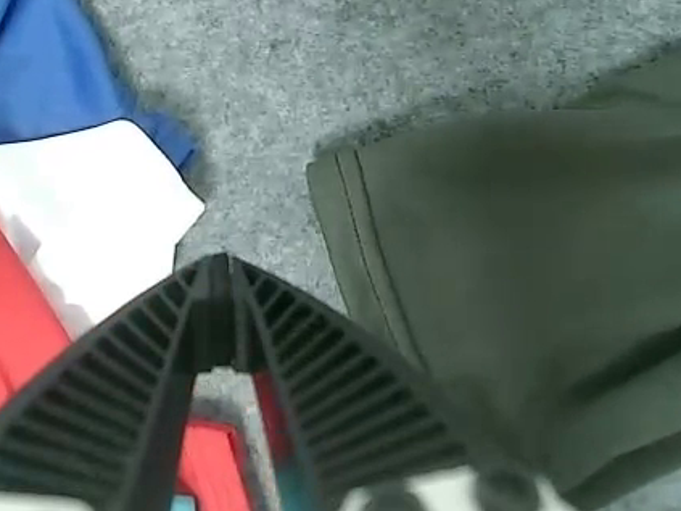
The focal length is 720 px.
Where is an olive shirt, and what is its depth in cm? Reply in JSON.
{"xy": [565, 249], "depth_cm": 26.4}
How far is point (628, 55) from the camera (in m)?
0.267
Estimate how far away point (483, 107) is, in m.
0.271
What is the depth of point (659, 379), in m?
0.258
